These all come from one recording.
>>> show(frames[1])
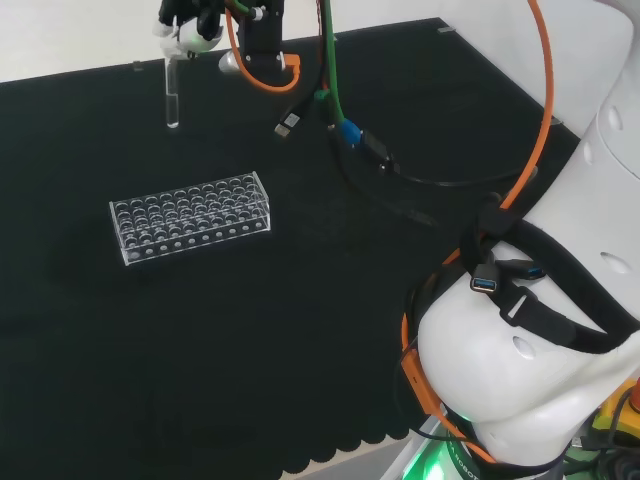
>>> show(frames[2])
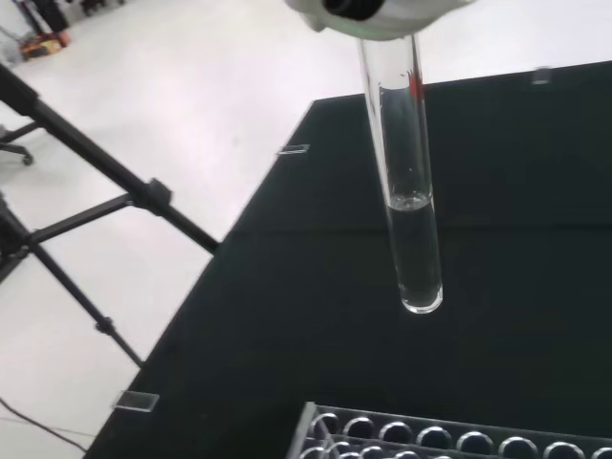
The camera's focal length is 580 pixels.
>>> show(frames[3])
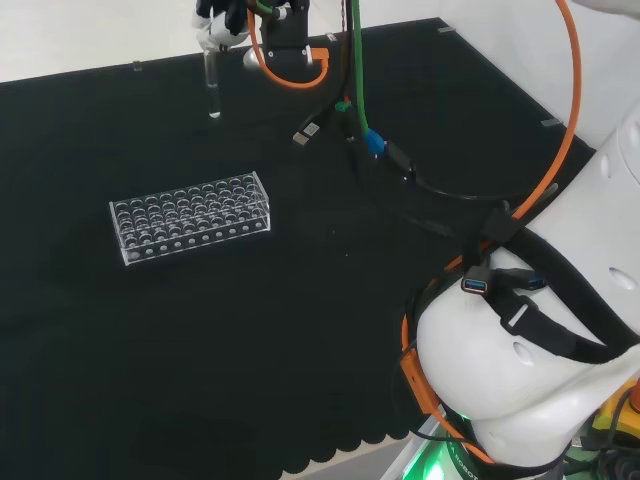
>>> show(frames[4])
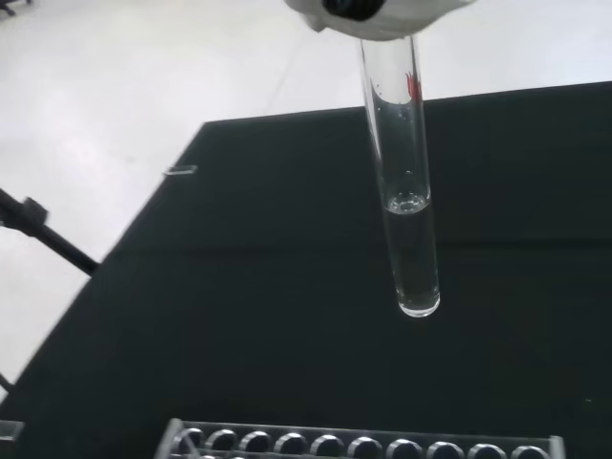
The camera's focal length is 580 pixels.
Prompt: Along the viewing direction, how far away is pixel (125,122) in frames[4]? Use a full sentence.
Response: The camera sees pixel (125,122) in frames[4] at a depth of 2.09 m.

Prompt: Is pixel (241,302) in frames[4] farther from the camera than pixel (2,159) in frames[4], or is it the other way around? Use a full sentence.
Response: Ranking pixel (241,302) in frames[4] and pixel (2,159) in frames[4] by depth, the farther comes out as pixel (2,159) in frames[4].

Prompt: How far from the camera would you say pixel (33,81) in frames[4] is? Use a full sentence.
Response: The distance between the lens and pixel (33,81) in frames[4] is 2.64 m.

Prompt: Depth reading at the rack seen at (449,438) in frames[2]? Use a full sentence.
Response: The distance between the lens and the rack seen at (449,438) in frames[2] is 0.41 m.

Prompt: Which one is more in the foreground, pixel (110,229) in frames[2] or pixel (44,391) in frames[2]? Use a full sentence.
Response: Looking at pixel (110,229) in frames[2] and pixel (44,391) in frames[2], what sits nearer the lens is pixel (44,391) in frames[2].

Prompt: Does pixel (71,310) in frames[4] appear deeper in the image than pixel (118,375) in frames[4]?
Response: yes

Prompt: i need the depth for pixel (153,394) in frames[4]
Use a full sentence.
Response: The photo places pixel (153,394) in frames[4] at a depth of 0.52 m.

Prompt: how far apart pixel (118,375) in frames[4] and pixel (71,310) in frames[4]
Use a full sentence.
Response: A string stretched from pixel (118,375) in frames[4] to pixel (71,310) in frames[4] would measure 0.13 m.

